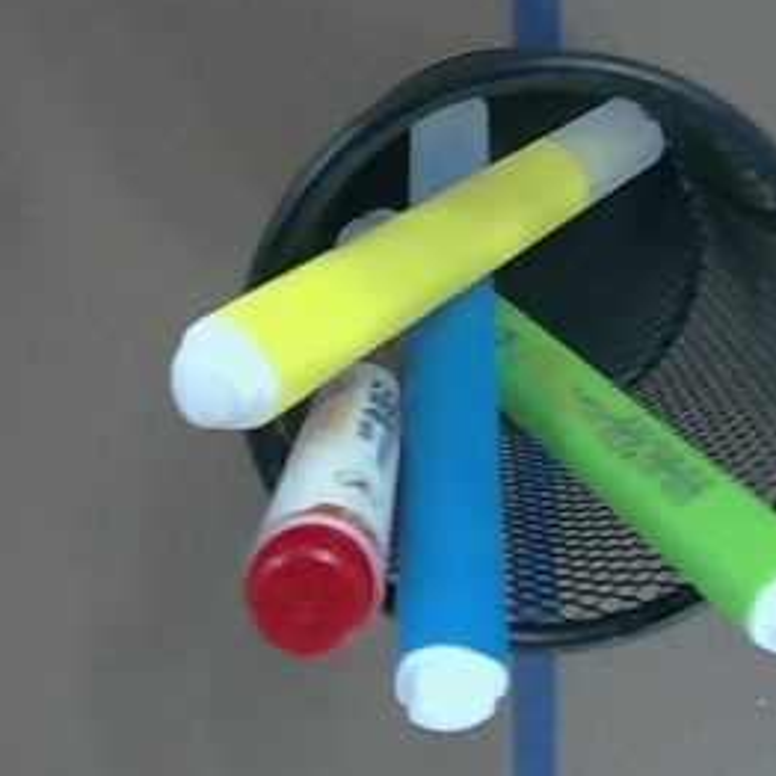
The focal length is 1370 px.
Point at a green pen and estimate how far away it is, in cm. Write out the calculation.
Location: (667, 478)
Opposite edges: (624, 520), (693, 446)
Size in the image = sqrt((693 - 624)^2 + (520 - 446)^2) = 101 px
Physical size ≈ 1.5 cm
Depth = focal length * physical size / size in the image = 1370 * 1.5 / 101 = 20.3 cm
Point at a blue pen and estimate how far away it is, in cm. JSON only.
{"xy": [451, 478], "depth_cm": 20.0}
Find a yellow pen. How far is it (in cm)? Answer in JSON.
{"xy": [416, 262], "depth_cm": 20.4}
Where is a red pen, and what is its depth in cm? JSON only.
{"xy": [327, 519], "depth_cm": 15.7}
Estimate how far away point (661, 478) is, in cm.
20.3
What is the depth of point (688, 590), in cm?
20.9
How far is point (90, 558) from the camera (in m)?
0.30
